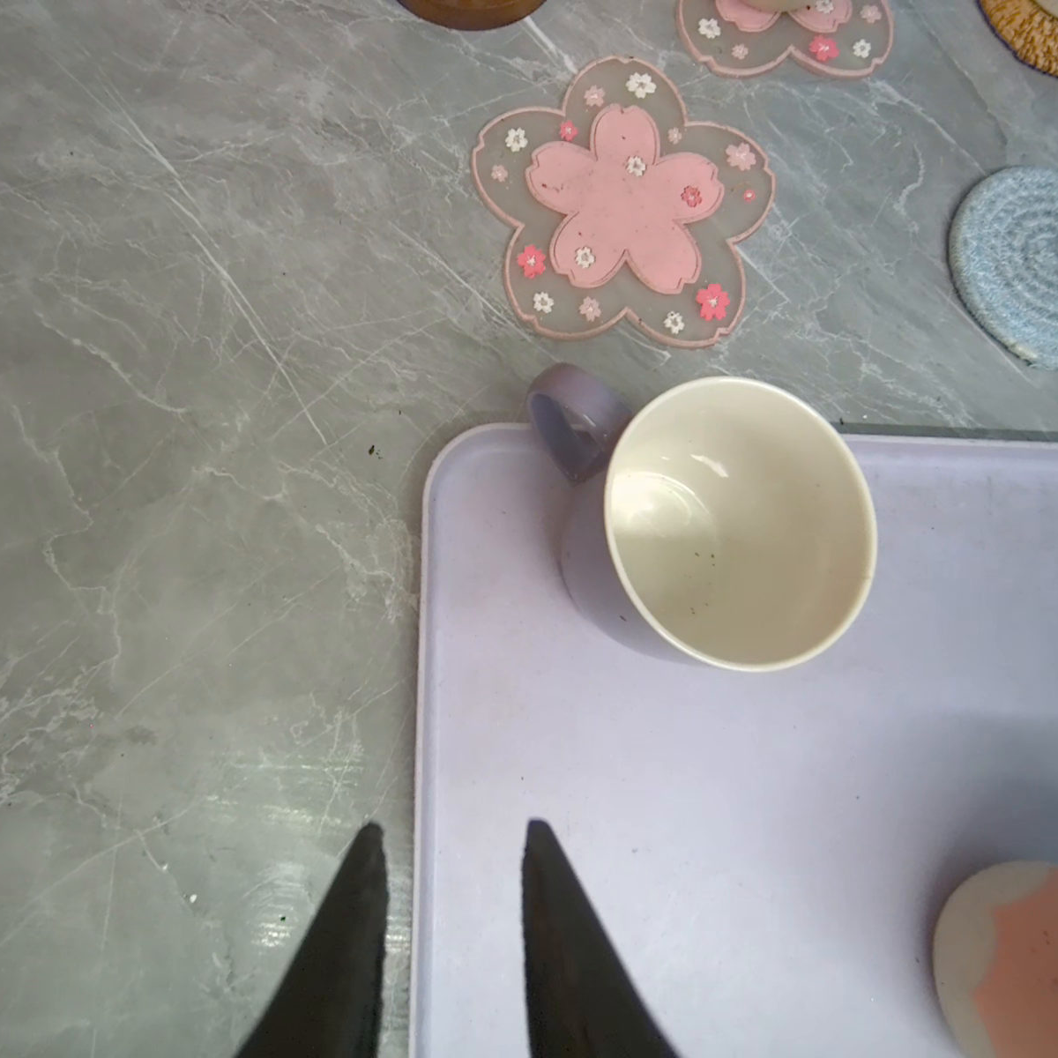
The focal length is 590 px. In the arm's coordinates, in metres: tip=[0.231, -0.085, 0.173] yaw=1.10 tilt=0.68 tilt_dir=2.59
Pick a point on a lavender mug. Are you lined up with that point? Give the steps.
Lavender mug: pixel (719, 526)
Going straight down, the gripper lands at: (425, 735)
Offset right in the image ≈ 0.129 m
Offset up in the image ≈ 0.080 m
Image right, in the arm's axes = (cos(yaw), sin(yaw)) = (cos(1.10), sin(1.10)) = (0.454, 0.891)
Image up, in the arm's axes = (-sin(yaw), cos(yaw)) = (-0.891, 0.454)
Move = offset right × image right + offset up × image up = 0.129 × (0.454, 0.891) + 0.080 × (-0.891, 0.454) = (-0.013, 0.151) m
Goal = tip + move = (0.231, -0.085) + (-0.013, 0.151) = (0.218, 0.066) m
Distance to move = √((-0.013)² + 0.151²) = 0.152 m
Lined up (within 0.02 m)? 0.152 ≥ 0.02, so no
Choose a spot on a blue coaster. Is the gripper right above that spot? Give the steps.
Blue coaster: pixel (1049, 255)
Going straight down, the gripper lands at: (425, 735)
Offset right in the image ≈ 0.317 m
Offset up in the image ≈ 0.213 m
Image right, in the arm's axes = (cos(yaw), sin(yaw)) = (cos(1.10), sin(1.10)) = (0.454, 0.891)
Image up, in the arm's axes = (-sin(yaw), cos(yaw)) = (-0.891, 0.454)
Move = offset right × image right + offset up × image up = 0.317 × (0.454, 0.891) + 0.213 × (-0.891, 0.454) = (-0.046, 0.379) m
Goal = tip + move = (0.231, -0.085) + (-0.046, 0.379) = (0.185, 0.294) m
Distance to move = √((-0.046)² + 0.379²) = 0.382 m
Lined up (within 0.02 m)? 0.382 ≥ 0.02, so no
